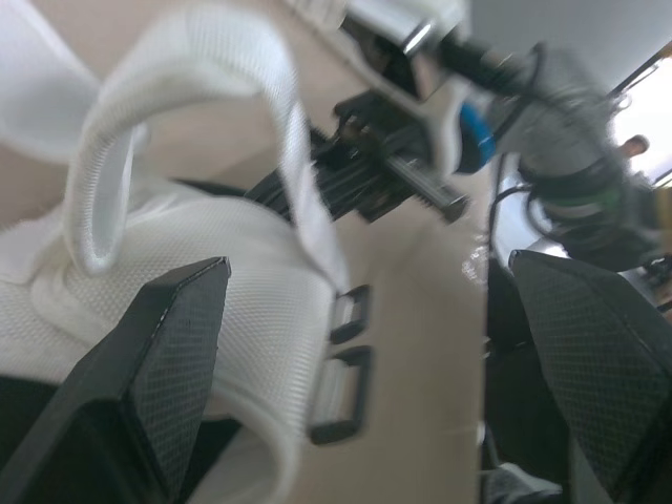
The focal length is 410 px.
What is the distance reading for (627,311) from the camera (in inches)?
2.58

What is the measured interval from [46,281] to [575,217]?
296 mm

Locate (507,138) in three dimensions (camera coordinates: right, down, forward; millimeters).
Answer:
(95, -62, 229)

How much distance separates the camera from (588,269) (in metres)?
0.079

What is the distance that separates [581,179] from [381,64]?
151 millimetres

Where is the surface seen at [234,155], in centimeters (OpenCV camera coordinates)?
(-5.7, -5.3, 23.2)

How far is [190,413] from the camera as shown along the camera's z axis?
7.5 cm

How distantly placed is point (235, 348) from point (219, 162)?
14.5 centimetres

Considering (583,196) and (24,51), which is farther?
(583,196)

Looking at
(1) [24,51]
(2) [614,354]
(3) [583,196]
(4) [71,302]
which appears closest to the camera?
(2) [614,354]

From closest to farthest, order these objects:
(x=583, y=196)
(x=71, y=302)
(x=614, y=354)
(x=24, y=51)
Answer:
(x=614, y=354)
(x=71, y=302)
(x=24, y=51)
(x=583, y=196)

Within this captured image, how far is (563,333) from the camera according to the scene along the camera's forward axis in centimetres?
7.8

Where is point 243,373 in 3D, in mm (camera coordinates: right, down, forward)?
(-22, 29, 97)

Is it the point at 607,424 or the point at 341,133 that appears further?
the point at 341,133

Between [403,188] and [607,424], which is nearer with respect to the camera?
[607,424]

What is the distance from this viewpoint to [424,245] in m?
0.317

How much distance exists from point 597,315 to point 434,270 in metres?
0.235

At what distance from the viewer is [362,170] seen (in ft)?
0.657

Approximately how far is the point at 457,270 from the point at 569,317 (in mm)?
252

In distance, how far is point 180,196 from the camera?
0.135 meters

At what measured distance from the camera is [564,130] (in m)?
0.228

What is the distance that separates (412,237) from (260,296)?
21.3 centimetres

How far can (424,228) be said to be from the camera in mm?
334
